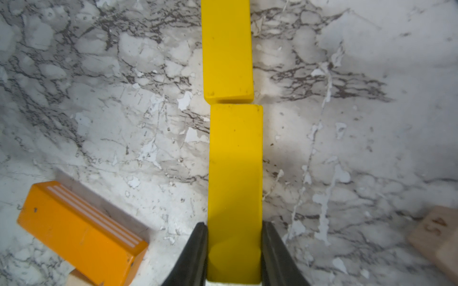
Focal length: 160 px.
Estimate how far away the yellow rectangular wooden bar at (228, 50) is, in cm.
9.1
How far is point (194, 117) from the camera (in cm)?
10.8
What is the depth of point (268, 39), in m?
0.105
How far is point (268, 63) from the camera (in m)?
0.104
